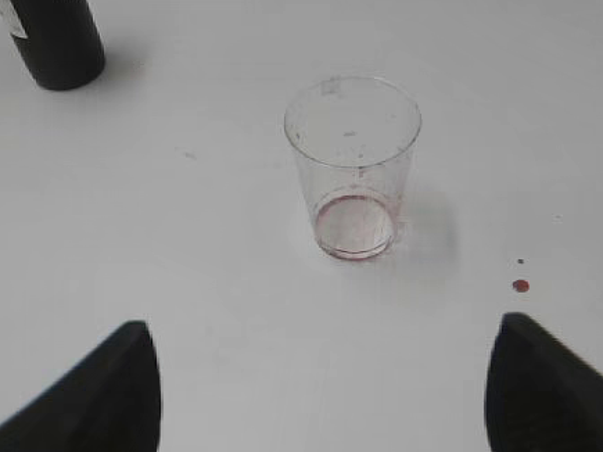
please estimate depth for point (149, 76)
53.5 centimetres

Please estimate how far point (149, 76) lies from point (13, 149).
11.3 centimetres

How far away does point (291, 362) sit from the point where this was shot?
36.9 centimetres

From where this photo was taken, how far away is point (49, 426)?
8.5 centimetres

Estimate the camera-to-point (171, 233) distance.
43.4 centimetres

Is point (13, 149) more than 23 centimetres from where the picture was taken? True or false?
True

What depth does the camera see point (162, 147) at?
48.3 centimetres

